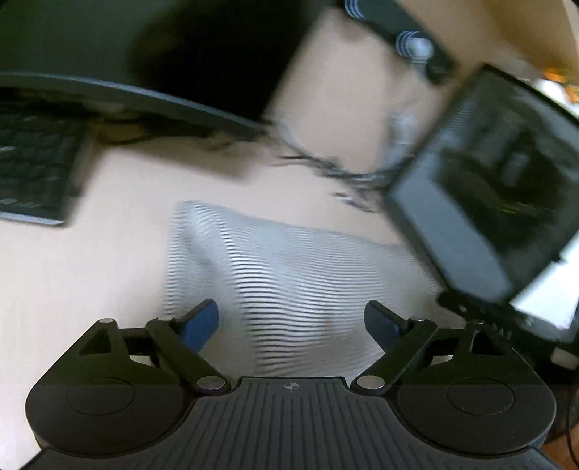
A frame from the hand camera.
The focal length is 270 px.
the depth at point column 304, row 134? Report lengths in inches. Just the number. 19.5
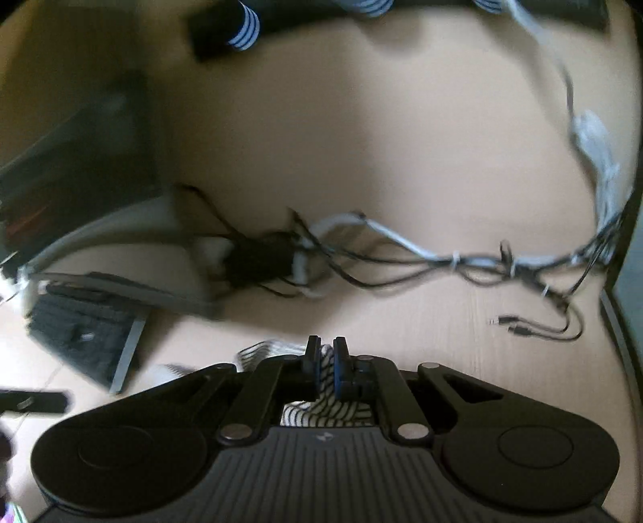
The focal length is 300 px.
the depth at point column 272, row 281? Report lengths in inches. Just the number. 14.8
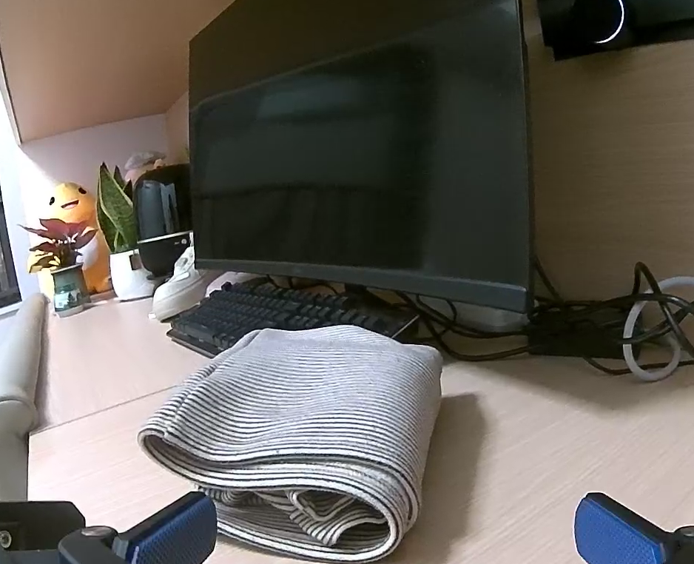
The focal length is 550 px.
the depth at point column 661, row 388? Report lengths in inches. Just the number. 15.3
